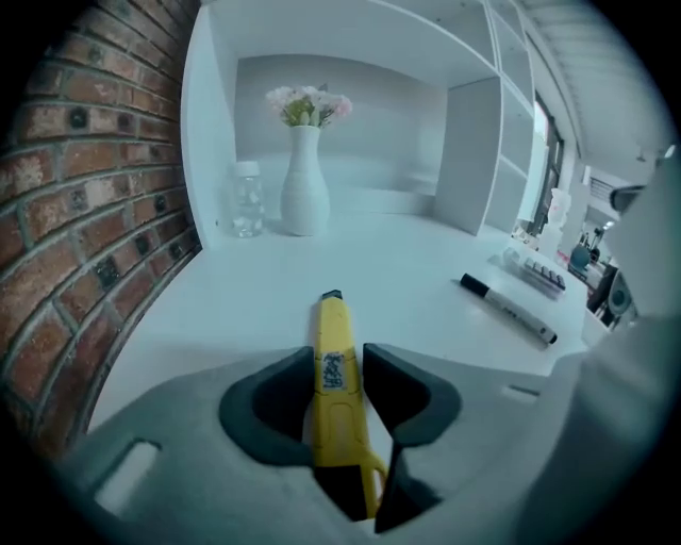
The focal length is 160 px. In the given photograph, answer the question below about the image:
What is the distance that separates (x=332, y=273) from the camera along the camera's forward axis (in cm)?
20.4

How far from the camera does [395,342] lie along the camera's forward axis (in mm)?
121

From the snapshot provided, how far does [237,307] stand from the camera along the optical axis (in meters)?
0.146

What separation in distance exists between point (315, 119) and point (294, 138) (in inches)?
2.00

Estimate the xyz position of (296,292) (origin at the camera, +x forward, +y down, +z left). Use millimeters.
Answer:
(171, 26, 47)

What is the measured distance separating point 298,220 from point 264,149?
33.4cm

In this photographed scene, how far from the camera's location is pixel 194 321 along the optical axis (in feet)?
0.402

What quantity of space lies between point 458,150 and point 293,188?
0.556m

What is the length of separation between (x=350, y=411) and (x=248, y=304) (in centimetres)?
13.4

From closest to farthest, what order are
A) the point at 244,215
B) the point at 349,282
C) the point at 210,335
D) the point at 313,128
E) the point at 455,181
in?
1. the point at 210,335
2. the point at 349,282
3. the point at 313,128
4. the point at 244,215
5. the point at 455,181

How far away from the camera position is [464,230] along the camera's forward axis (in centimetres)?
43.4

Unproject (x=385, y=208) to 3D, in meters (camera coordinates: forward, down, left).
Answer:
(0.526, -0.211, -0.160)

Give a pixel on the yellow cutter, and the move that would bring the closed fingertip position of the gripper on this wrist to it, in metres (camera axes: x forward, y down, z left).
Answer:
[336, 346], offset (-0.005, 0.000, 0.010)

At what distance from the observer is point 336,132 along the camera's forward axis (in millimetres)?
430

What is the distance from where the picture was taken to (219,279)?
0.598 ft

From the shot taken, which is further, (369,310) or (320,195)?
(320,195)

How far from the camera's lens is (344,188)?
472 mm

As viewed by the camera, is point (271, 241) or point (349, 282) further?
point (271, 241)
